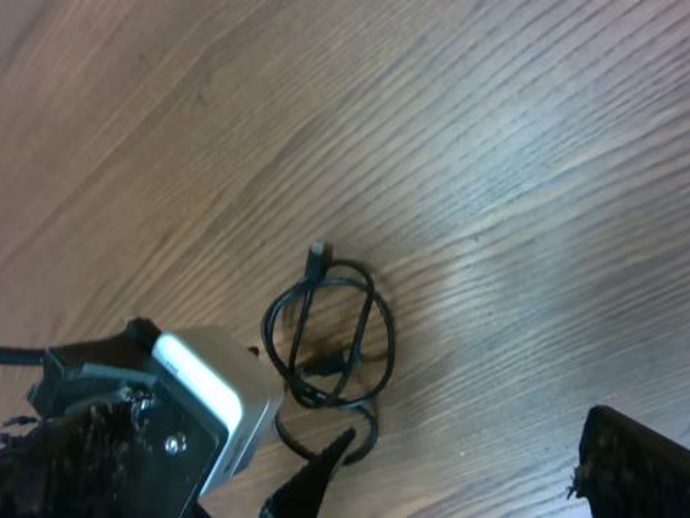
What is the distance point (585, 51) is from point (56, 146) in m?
0.464

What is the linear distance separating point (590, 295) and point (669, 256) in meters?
0.047

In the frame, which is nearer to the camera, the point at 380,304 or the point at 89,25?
the point at 380,304

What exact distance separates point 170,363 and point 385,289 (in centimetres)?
20.0

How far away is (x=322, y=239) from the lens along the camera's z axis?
349mm

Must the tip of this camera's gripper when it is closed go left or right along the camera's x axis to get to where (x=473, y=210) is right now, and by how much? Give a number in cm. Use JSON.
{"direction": "right", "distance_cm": 8.2}

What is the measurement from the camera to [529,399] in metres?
0.300

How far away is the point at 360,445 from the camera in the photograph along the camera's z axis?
1.169 feet

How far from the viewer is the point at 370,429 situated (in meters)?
0.339

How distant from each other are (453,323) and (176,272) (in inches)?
9.63

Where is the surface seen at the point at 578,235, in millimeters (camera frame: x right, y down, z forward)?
(141, -14, 277)

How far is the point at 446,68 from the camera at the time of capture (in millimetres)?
298

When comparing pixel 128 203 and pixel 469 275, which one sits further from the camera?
pixel 128 203

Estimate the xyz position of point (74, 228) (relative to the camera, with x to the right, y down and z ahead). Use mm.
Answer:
(-266, -30, 462)

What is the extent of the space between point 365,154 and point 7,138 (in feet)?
1.322

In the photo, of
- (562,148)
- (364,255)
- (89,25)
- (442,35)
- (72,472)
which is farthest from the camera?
(89,25)

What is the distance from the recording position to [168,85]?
39.3cm

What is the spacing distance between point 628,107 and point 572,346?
0.473 feet

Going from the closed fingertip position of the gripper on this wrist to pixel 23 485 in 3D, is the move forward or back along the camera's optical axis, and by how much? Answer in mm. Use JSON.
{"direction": "back", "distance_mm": 27}

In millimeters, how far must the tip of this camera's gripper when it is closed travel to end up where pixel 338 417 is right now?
281

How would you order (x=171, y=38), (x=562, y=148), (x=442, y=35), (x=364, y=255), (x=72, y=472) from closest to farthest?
(x=72, y=472) → (x=562, y=148) → (x=442, y=35) → (x=364, y=255) → (x=171, y=38)

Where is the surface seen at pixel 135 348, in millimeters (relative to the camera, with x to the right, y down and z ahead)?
(-69, 30, 156)

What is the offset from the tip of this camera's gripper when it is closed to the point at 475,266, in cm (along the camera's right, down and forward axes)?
(8.4, -2.9, 21.0)

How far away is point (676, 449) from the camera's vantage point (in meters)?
0.072

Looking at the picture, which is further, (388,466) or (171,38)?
(171,38)

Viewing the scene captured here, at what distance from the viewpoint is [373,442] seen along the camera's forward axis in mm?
344

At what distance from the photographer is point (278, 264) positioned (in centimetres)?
36.8
